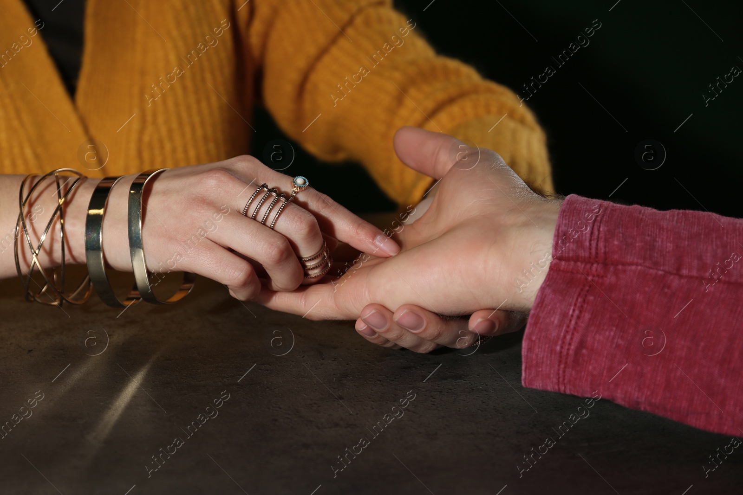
**Question:** what length is the gold bangle @ (140, 247)
[cm]
**Answer:** 6.3

